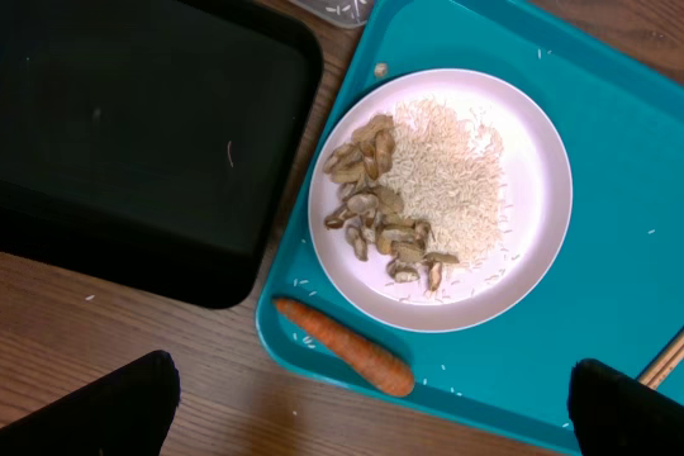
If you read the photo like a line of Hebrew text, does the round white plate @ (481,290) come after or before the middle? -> Before
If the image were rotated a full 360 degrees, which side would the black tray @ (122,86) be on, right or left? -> Left
